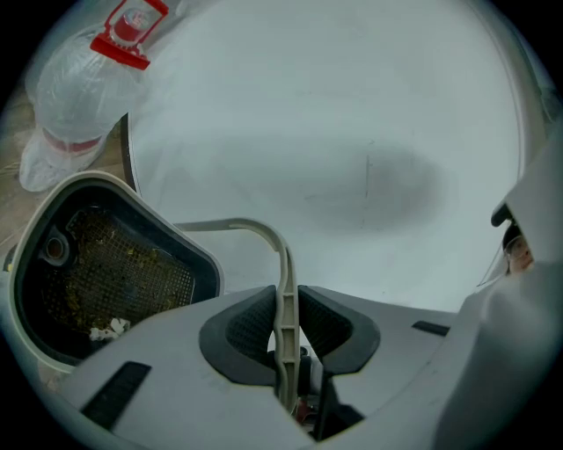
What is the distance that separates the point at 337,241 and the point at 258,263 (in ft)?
0.742

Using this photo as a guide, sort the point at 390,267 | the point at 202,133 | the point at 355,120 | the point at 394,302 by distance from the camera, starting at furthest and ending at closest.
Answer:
the point at 394,302
the point at 390,267
the point at 202,133
the point at 355,120

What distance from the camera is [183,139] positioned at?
0.890 feet

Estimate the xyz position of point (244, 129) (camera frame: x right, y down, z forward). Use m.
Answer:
(-0.086, -0.208, 0.253)

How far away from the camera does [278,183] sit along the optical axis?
29.0 centimetres

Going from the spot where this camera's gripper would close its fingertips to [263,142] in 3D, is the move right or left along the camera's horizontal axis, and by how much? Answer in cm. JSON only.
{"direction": "left", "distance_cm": 5.2}

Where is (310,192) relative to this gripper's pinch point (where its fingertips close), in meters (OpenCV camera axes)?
(0.053, -0.121, 0.178)

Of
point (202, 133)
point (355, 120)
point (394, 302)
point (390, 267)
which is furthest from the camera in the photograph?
point (394, 302)

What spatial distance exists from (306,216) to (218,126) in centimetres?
30.3

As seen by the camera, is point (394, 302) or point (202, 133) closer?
point (202, 133)

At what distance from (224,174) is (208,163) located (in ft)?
0.186

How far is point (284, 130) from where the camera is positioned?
24.6cm

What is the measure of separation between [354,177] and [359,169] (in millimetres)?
22

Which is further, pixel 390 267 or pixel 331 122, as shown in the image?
pixel 390 267

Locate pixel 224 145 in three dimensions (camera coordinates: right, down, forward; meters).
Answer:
(-0.138, -0.183, 0.271)

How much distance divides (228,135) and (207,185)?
0.137 meters

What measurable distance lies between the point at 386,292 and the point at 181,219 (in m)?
0.720

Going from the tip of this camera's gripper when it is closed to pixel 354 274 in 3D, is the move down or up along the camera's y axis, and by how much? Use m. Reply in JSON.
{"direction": "down", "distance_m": 0.097}

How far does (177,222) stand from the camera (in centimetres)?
37.1

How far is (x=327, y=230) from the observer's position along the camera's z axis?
12.33 inches

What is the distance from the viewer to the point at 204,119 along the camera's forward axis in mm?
248

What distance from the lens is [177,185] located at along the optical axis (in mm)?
322

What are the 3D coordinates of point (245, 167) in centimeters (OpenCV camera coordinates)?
(-8.6, -12.8, 28.5)

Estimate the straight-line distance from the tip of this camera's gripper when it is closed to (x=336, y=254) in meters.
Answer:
0.260

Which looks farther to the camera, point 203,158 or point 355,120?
point 203,158

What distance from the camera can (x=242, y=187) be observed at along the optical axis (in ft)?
0.997

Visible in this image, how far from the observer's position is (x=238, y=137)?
0.261m
